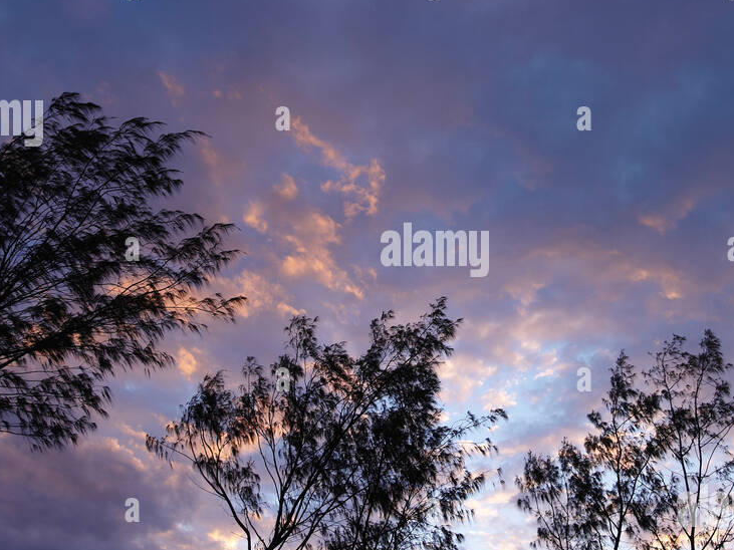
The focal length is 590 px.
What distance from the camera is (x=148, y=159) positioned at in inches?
821

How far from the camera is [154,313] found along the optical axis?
2085cm

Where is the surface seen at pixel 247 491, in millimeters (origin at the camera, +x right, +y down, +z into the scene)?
(-5475, 10294, 28419)

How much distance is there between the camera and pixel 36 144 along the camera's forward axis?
20090mm

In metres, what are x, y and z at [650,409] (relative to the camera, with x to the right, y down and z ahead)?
(16.45, 7.87, 32.30)

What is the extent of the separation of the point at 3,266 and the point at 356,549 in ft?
62.4

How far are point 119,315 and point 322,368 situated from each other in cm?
1159

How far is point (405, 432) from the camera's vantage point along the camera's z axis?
28.9 meters

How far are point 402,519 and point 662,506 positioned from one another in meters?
14.8

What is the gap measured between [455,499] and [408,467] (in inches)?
132

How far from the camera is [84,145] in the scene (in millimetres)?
20328

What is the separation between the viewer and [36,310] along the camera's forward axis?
19.8 metres

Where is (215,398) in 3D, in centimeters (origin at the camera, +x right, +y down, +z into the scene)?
(-715, 609, 2950)

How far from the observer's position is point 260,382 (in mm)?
29969

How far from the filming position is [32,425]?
19322 mm

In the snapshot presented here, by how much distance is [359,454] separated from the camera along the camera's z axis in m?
28.7

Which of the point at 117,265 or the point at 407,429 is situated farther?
the point at 407,429

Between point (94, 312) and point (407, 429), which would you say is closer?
point (94, 312)

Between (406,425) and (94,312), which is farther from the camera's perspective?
(406,425)

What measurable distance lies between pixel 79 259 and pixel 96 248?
61cm

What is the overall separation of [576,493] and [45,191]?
3022cm
